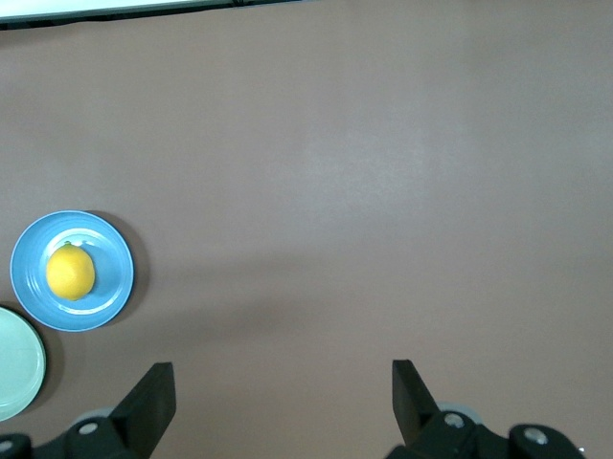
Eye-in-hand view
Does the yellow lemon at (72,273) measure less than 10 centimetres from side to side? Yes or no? Yes
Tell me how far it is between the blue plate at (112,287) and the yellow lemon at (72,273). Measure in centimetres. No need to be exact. approx 7 centimetres
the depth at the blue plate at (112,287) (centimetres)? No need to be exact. Estimated at 61 centimetres.
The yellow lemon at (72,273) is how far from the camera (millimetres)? I'd estimate 558 millimetres.
